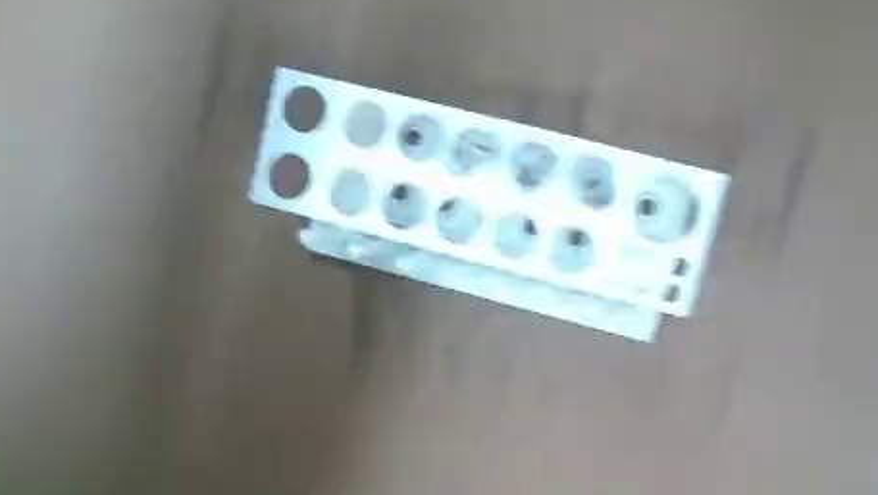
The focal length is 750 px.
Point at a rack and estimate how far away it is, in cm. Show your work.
Pixel: (490, 199)
Endpoints: (256, 152), (705, 263)
Size in the image = sqrt((705 - 256)**2 + (263 - 152)**2) = 463 px
Real size ~ 22.6 cm
Distance from the camera = focal length * real size / size in the image = 750 * 22.6 / 463 = 36.6 cm
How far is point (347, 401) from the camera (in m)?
0.475
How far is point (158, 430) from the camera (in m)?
0.496
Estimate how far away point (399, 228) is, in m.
0.366
